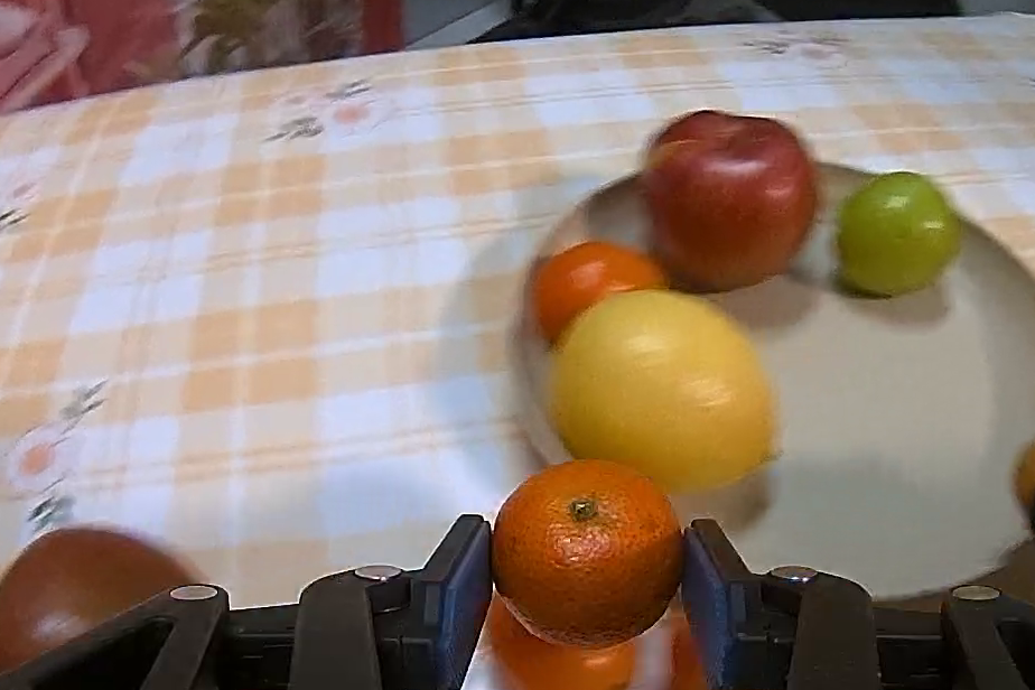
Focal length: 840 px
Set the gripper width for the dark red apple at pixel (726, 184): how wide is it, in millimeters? Probably around 58 millimeters.
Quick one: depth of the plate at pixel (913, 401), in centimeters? Close to 26.7 centimeters.
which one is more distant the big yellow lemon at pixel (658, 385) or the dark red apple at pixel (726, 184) The more distant is the dark red apple.
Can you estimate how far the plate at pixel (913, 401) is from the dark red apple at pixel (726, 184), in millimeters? Close to 96 millimeters.
